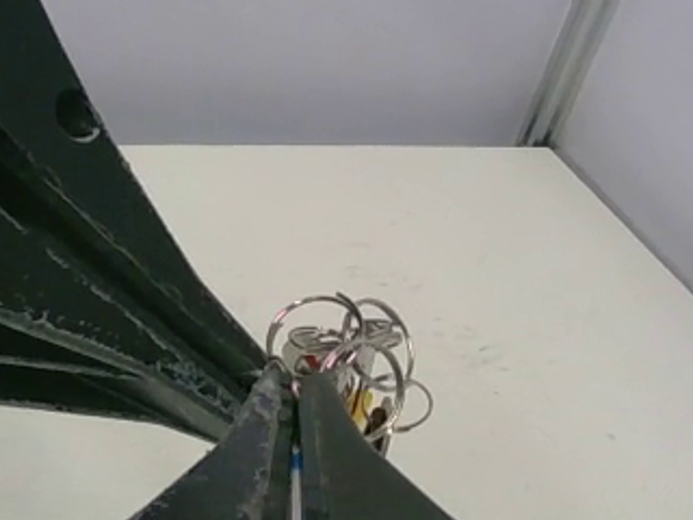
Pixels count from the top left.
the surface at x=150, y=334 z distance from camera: 14.9 centimetres
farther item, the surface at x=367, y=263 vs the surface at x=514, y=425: the surface at x=367, y=263
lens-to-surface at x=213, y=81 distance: 73.9 centimetres
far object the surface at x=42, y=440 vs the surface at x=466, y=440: the surface at x=466, y=440
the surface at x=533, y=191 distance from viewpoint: 77.6 centimetres
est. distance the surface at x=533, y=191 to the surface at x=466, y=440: 33.2 centimetres
